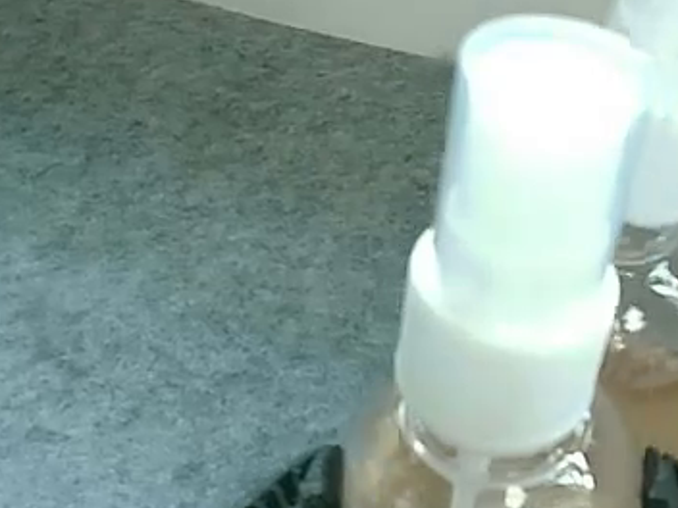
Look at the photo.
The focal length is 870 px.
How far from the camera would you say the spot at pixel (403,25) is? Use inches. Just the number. 14.4
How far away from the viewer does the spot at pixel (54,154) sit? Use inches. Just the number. 13.4
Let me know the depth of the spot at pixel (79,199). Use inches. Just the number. 12.5
